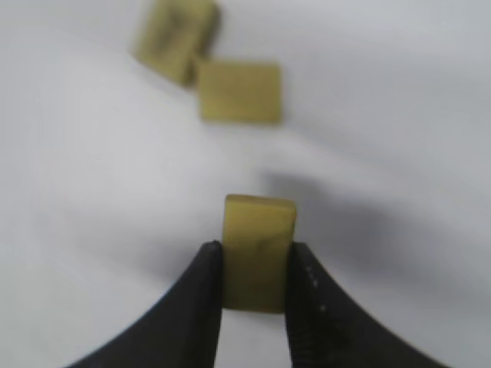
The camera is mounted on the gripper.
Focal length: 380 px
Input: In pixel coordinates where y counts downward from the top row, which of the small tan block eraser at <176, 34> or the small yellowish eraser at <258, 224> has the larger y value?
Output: the small yellowish eraser
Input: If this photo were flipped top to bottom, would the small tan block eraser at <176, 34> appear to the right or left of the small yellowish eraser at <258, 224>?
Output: left
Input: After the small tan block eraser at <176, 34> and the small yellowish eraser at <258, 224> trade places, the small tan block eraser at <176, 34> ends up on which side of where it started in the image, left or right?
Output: right
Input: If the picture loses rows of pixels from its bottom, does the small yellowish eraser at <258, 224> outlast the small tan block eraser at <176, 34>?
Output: no
